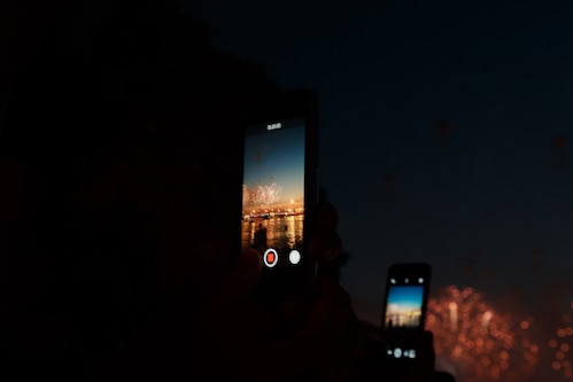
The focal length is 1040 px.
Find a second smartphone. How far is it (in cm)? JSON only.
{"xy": [405, 308], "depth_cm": 138.5}
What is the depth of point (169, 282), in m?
0.508
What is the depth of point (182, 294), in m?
0.514
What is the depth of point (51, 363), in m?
0.553
